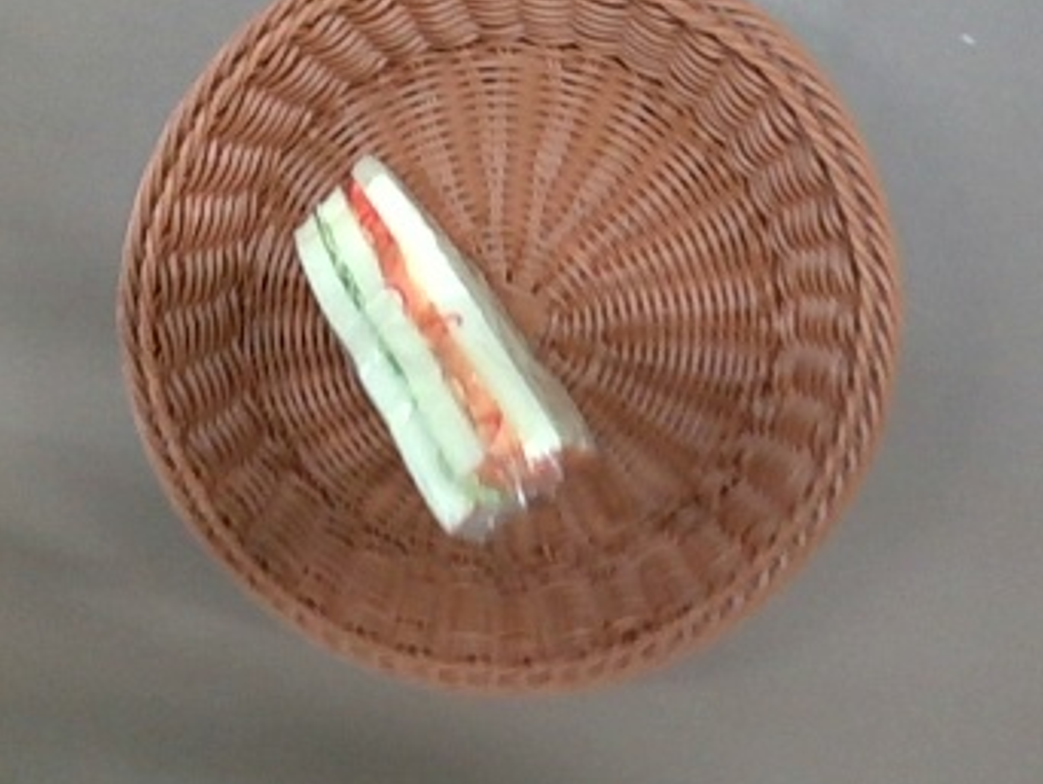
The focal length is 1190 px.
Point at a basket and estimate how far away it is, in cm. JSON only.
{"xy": [620, 141], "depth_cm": 46.3}
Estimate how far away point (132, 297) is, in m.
0.449
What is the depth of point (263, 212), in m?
0.477
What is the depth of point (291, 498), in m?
0.504
